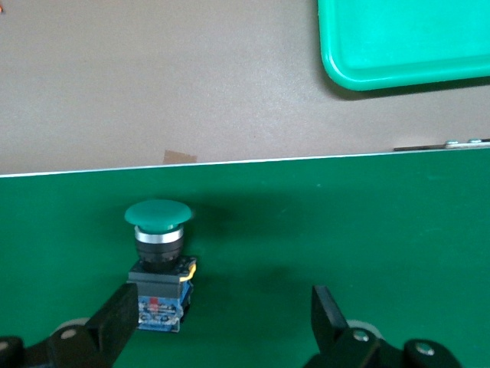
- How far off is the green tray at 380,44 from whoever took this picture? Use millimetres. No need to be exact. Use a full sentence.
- Looking through the camera, the green tray at 380,44 is about 246 mm away.
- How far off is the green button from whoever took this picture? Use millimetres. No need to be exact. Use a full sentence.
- Looking through the camera, the green button is about 176 mm away.
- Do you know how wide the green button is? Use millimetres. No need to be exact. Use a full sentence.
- The green button is roughly 39 mm across.
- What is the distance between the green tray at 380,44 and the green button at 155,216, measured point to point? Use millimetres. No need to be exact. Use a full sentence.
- The Euclidean distance from the green tray at 380,44 to the green button at 155,216 measures 226 mm.
